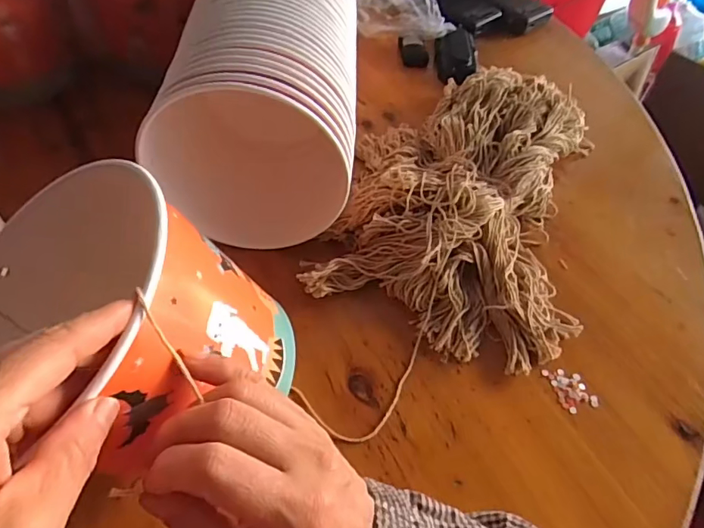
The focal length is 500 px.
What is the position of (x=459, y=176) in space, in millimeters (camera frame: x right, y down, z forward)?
(98, -80, 464)

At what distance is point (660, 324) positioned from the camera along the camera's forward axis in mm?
434

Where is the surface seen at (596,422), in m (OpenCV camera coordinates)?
(0.185, 0.120, 0.382)

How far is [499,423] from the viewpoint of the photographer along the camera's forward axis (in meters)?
0.376

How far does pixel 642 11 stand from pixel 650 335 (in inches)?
52.19

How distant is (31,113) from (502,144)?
1.603ft

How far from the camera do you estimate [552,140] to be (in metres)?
0.506

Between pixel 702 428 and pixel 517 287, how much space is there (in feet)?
0.549

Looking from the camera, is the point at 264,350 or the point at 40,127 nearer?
the point at 264,350

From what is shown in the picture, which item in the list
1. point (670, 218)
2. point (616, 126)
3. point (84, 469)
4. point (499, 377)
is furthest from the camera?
point (616, 126)

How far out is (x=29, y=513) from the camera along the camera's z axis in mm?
155

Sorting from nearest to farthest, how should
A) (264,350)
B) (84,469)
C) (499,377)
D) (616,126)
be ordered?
1. (84,469)
2. (264,350)
3. (499,377)
4. (616,126)

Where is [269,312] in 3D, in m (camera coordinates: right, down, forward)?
(-0.050, 0.029, 0.308)

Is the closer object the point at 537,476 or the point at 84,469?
the point at 84,469

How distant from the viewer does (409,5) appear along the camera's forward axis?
0.687 m

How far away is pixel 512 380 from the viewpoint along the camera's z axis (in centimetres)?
39.5

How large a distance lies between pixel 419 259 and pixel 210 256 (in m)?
0.203

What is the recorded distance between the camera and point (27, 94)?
0.534 m

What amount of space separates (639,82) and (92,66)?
0.866m

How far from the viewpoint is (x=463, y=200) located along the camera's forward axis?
0.446 metres

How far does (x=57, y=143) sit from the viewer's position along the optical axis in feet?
1.766

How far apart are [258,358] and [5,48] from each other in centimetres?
47.1
